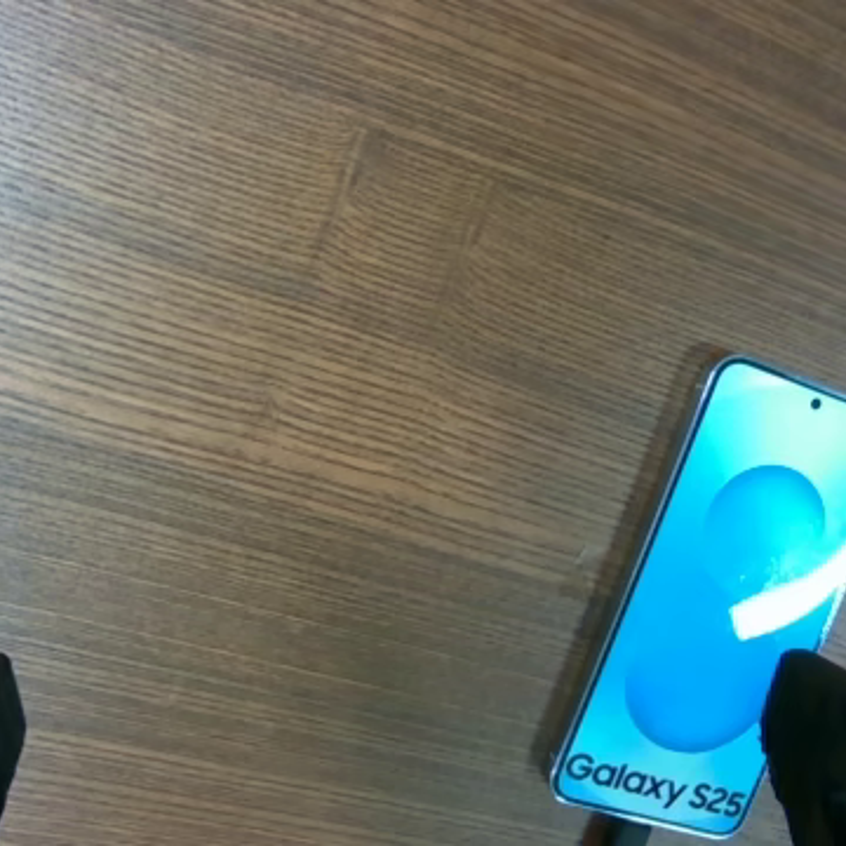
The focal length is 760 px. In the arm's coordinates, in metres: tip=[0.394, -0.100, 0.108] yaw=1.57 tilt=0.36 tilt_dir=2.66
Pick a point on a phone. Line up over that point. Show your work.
Phone: pixel (788, 459)
Going straight down, the gripper lands at: (319, 485)
Error right in the picture ≈ 0.142 m
Error up in the picture ≈ 0.006 m
Picture right, in the arm's axes = (cos(yaw), sin(yaw)) = (cos(1.57), sin(1.57)) = (0.001, 1.000)
Picture up, in the arm's axes = (-sin(yaw), cos(yaw)) = (-1.000, 0.001)
Move = error right × picture right + error up × picture up = 0.142 × (0.001, 1.000) + 0.006 × (-1.000, 0.001) = (-0.006, 0.142) m
New position = tip + move = (0.394, -0.100) + (-0.006, 0.142) = (0.388, 0.042) m
Distance to move = √((-0.006)² + 0.142²) = 0.142 m
Lined up before the move (within 0.02 m)? 0.142 ≥ 0.02, so no
